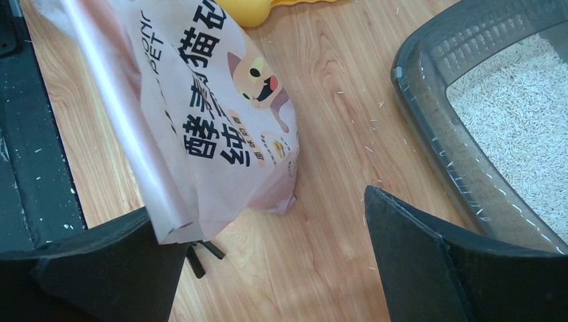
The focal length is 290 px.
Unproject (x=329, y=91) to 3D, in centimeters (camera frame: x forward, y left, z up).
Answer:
(38.5, -6.4, 9.1)

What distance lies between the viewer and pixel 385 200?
0.121 meters

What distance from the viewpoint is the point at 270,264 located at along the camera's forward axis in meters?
0.356

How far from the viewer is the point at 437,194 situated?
0.368 meters

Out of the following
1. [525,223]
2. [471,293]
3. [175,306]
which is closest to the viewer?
[471,293]

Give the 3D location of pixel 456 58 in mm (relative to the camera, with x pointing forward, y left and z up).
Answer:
(316, -194, 112)

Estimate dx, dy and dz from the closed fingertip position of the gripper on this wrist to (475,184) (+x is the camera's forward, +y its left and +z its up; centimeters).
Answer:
(14.2, -20.5, -0.7)

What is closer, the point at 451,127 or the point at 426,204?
the point at 451,127

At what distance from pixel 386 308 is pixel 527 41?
395 mm

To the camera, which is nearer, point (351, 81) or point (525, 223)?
point (525, 223)

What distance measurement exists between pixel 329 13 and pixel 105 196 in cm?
38.7

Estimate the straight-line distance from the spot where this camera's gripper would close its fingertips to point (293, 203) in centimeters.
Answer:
22.0

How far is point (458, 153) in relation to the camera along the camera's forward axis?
0.296 metres

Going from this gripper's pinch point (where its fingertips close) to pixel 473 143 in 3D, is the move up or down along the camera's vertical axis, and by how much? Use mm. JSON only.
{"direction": "up", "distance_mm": 34}

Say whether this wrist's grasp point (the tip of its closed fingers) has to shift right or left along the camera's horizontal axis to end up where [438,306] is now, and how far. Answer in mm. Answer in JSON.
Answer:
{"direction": "right", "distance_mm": 50}

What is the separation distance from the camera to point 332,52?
1.286ft

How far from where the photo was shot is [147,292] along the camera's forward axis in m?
0.098

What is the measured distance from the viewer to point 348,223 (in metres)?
0.362

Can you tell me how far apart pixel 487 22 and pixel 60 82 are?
0.536 meters

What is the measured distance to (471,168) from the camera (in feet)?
0.948

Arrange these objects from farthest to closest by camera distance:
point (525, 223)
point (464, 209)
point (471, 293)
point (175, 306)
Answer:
point (175, 306), point (464, 209), point (525, 223), point (471, 293)

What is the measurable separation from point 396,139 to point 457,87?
105 millimetres

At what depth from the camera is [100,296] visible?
0.237 feet

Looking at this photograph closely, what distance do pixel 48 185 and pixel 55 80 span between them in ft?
0.463

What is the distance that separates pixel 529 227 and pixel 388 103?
20.2 centimetres

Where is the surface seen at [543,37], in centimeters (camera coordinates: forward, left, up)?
(38.0, -34.9, 16.2)
